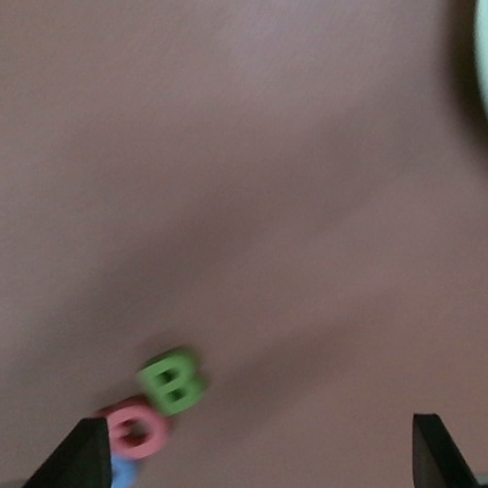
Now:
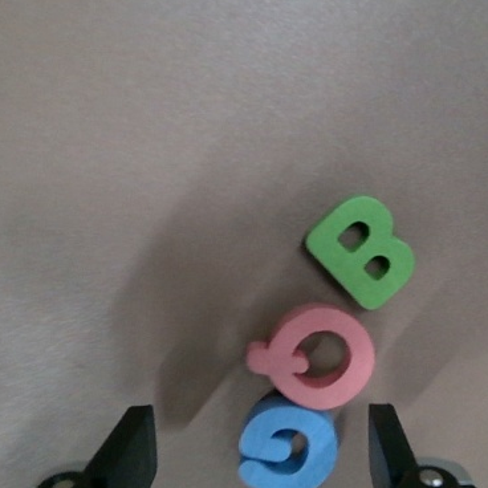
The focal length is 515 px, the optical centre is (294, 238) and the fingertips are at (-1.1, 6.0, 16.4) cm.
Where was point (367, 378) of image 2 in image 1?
[161, 447]
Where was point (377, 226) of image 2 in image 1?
[179, 376]
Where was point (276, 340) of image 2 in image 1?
[109, 417]
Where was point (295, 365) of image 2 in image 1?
[118, 432]
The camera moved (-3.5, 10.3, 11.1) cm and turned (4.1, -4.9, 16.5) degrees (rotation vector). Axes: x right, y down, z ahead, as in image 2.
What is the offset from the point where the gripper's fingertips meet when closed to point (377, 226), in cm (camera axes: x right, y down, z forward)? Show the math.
Match in image 1: (179, 376)
Lens distortion: small
Without the rotation = (179, 376) rotated by (-4.1, 4.9, -16.5) degrees = (271, 435)
Shift in y = 435 − 226 = 209 px
Pixels from centre = 435 − 238 = 197 px
Depth = (focal length × move down − pixels from centre × move ahead) / shift = (515 × 10.3 − 197 × 11.1) / 209 = (5304.5 − 2186.7) / 209 = 3117.8 / 209 = 14.9 cm
Right of the camera = (x − centre x) × depth / focal length = (377 − 294) × 14.9 / 515 = 2.4 cm
Down from the camera = (y − centre y) × depth / focal length = (226 − 238) × 14.9 / 515 = -0.3 cm
From the fingertips = (right, down, depth) − fingertips = (2.4, -0.3, 14.9) − (-1.1, 6.0, 16.4) = (3.5, -6.3, -1.5) cm
Between the fingers? no
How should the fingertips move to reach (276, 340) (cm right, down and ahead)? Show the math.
Match in image 1: (109, 417)
Lens distortion: small
Without the rotation = (109, 417) rotated by (-4.1, 4.9, -16.5) degrees = (215, 494)
Shift in y = 494 − 340 = 154 px
Pixels from centre = 494 − 238 = 256 px
Depth = (focal length × move down − pixels from centre × move ahead) / shift = (515 × 10.3 − 256 × 11.1) / 154 = (5304.5 − 2841.6) / 154 = 2462.9 / 154 = 16.0 cm
Right of the camera = (x − centre x) × depth / focal length = (276 − 294) × 16.0 / 515 = -0.6 cm
Down from the camera = (y − centre y) × depth / focal length = (340 − 238) × 16.0 / 515 = 3.2 cm
From the fingertips = (right, down, depth) − fingertips = (-0.6, 3.2, 16.0) − (-1.1, 6.0, 16.4) = (0.5, -2.8, -0.4) cm
Between the fingers? no
